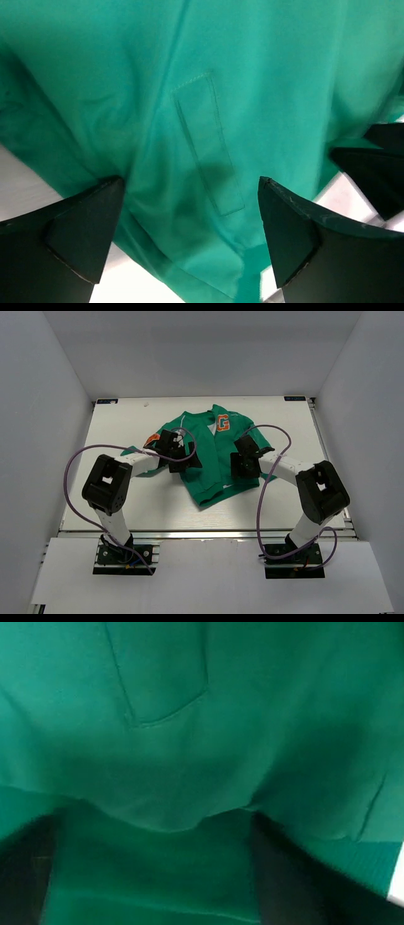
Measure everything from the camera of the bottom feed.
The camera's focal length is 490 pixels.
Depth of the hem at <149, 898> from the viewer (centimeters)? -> 16.2 centimeters.
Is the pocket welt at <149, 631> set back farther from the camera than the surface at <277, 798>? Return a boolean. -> False
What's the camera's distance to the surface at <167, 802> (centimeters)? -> 15.0 centimeters.
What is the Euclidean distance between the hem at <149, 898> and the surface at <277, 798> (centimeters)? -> 5.5 centimeters.
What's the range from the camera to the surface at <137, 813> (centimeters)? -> 15.3 centimeters.
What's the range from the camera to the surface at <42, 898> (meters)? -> 0.134 meters.
